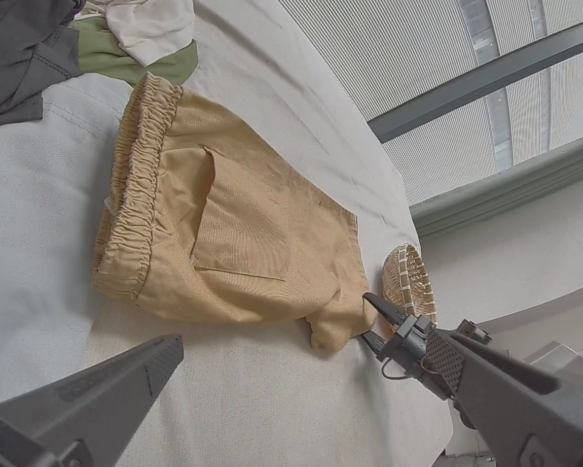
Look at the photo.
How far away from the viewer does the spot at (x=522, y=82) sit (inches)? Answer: 38.5 inches
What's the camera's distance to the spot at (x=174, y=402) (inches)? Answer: 7.1 inches
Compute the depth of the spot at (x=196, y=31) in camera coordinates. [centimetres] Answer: 31.8 centimetres
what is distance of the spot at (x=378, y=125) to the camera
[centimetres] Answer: 137.8 centimetres
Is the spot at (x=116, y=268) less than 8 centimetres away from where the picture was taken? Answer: No
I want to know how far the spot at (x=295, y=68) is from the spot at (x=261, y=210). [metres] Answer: 0.513 metres
